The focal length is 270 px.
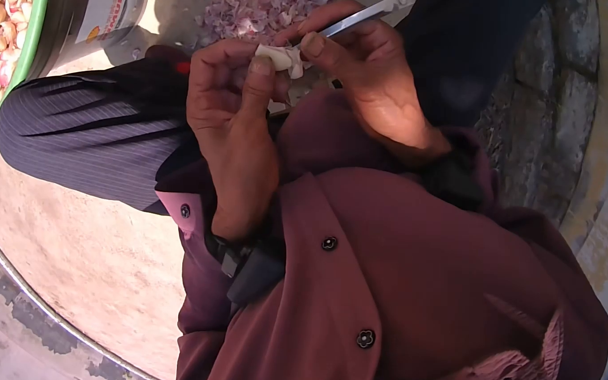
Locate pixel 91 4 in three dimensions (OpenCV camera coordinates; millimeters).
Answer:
(-314, -270, 243)

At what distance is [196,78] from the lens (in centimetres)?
17.5

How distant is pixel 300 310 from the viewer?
0.587ft

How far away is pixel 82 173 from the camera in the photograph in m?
0.207

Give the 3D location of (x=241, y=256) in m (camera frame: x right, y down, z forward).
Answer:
(-0.050, 0.056, 0.219)

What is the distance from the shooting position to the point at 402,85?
0.190m

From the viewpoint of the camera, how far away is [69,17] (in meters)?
0.201

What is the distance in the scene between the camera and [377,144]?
251 mm

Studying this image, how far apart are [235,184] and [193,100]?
0.070 meters

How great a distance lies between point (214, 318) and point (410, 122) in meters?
0.272

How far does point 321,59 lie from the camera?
0.177m

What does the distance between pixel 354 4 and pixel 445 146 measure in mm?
147

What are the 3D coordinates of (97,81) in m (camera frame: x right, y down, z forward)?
(-0.233, -0.117, 0.227)

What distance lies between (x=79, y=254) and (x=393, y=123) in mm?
1310

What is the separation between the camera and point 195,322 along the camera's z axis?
0.904 feet

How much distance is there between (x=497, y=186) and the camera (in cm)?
27.5
